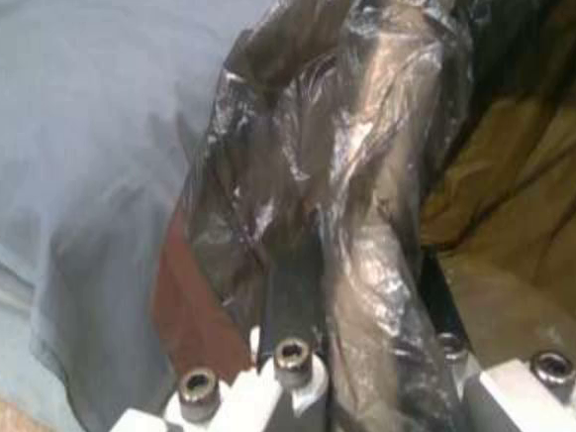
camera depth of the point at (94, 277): 34.4cm.
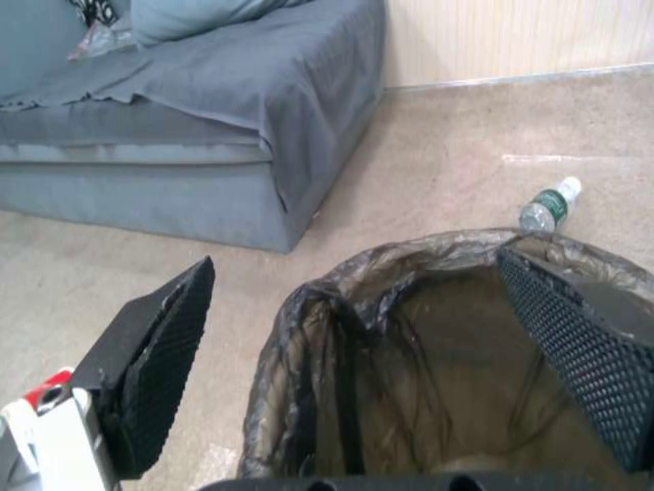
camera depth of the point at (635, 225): 60.5cm.
